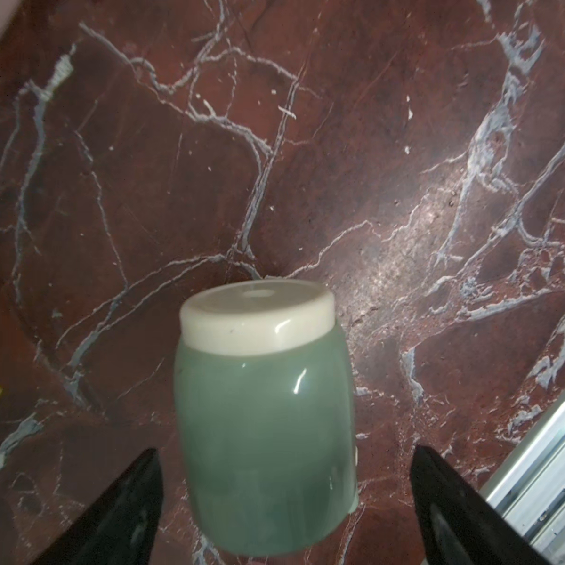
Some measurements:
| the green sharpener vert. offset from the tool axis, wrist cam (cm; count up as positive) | 2.2 |
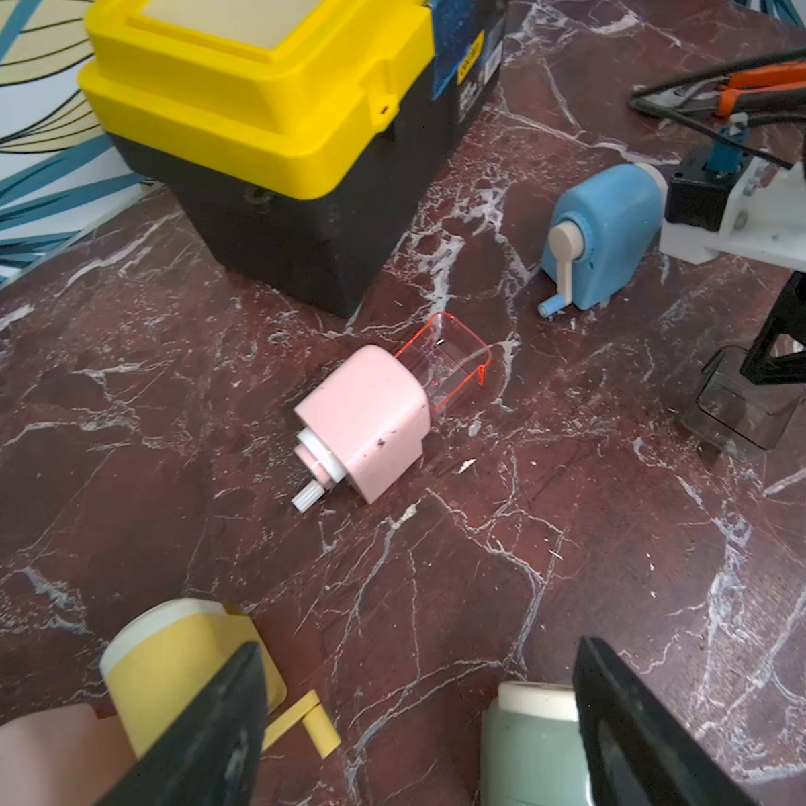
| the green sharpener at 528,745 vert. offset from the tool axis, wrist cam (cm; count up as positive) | -11.4 |
